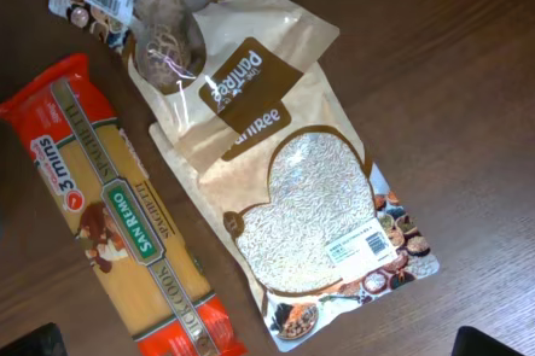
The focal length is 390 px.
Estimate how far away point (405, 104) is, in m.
0.339
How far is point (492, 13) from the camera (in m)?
0.328
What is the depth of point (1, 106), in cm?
35.6
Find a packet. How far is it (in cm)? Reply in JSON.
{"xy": [60, 116], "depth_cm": 34.1}
